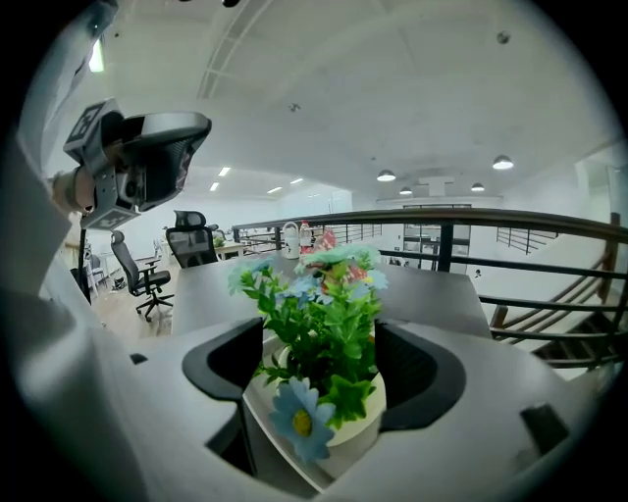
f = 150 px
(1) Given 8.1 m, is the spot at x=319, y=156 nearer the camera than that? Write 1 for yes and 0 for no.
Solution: 1
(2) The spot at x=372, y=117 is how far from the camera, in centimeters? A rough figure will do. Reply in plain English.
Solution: From the viewpoint of this photo, the spot at x=372, y=117 is 279 cm away.
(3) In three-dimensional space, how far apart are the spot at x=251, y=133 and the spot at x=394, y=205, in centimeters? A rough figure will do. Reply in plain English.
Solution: Straight-line distance, the spot at x=251, y=133 to the spot at x=394, y=205: 718 cm.
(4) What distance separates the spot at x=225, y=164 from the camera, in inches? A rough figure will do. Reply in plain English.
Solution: The distance from the camera to the spot at x=225, y=164 is 102 in.
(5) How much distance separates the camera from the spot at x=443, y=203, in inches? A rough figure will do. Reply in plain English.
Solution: Seen from the camera, the spot at x=443, y=203 lies at a depth of 217 in.
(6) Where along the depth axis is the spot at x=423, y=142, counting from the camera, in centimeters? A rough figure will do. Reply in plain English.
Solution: The spot at x=423, y=142 is at a depth of 336 cm.
